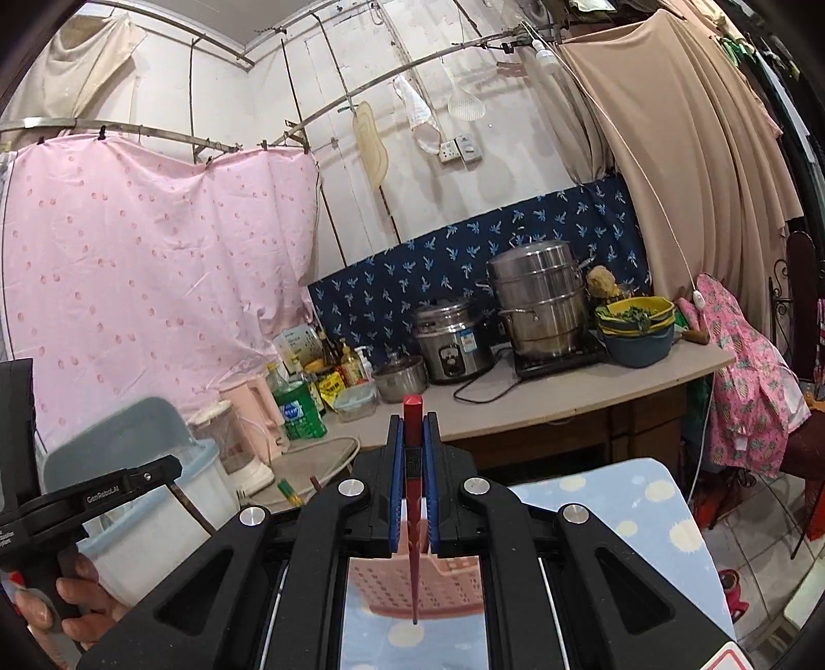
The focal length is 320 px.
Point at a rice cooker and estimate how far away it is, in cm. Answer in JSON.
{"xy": [451, 338], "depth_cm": 101.7}
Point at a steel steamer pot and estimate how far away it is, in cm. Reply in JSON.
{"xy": [539, 299], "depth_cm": 82.4}
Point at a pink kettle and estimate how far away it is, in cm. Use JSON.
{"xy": [258, 413], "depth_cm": 80.4}
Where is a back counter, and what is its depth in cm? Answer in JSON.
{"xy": [567, 397], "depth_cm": 71.6}
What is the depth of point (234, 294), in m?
1.016
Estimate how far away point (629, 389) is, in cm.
62.9
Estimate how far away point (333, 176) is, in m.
1.344
